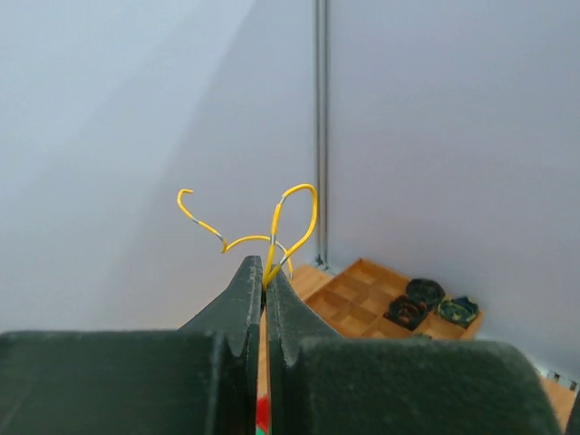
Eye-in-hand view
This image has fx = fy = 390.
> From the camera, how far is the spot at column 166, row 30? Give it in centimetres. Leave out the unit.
67.2
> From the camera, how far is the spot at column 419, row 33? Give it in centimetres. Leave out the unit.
81.6
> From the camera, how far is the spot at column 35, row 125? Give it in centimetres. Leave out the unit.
56.3
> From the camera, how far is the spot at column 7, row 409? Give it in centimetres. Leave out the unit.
2.9
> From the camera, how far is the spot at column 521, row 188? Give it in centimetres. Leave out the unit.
80.4
